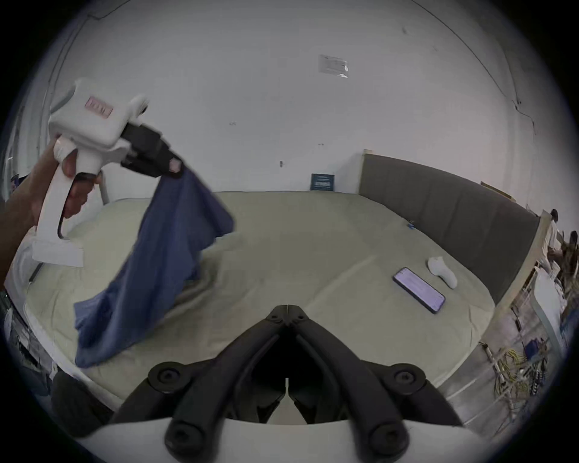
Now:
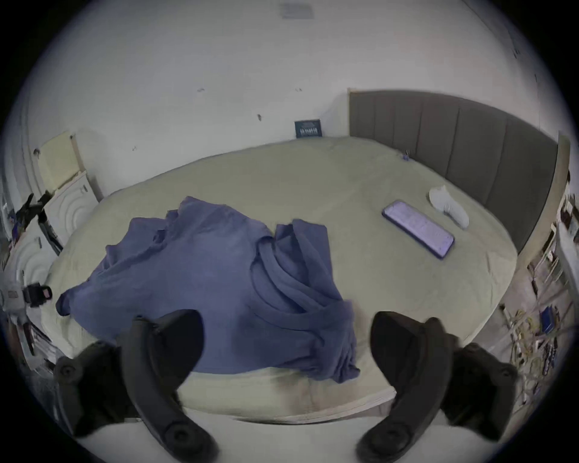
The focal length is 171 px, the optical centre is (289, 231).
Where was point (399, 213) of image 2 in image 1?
[405, 278]
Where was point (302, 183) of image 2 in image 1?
[329, 244]
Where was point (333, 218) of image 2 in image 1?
[357, 281]
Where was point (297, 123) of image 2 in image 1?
[313, 175]
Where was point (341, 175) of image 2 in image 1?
[359, 240]
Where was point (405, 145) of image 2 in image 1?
[411, 214]
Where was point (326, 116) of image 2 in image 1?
[340, 172]
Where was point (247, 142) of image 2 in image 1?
[266, 184]
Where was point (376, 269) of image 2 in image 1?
[390, 322]
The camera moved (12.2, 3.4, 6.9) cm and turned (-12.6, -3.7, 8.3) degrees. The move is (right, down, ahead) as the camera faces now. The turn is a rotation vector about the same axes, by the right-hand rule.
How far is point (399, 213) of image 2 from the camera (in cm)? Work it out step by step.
Match in image 1: (405, 278)
Lens distortion: too large to triangulate
Depth ≈ 32.1 cm
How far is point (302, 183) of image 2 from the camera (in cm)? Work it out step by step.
Match in image 1: (329, 244)
Lens distortion: small
With the camera's turn undone = (329, 244) rotated by (12.6, 3.7, -8.3) degrees = (340, 199)
Disparity in x = 340 − 302 = 38 px
Pixels from centre = 340 − 289 = 51 px
Depth = (focal length × move right − pixels from centre × move ahead) ÷ disparity = (171 × 12.2 − 51 × 6.9) ÷ 38 = (2086.2 − 351.9) ÷ 38 = 1734.3 ÷ 38 = 45.6 cm
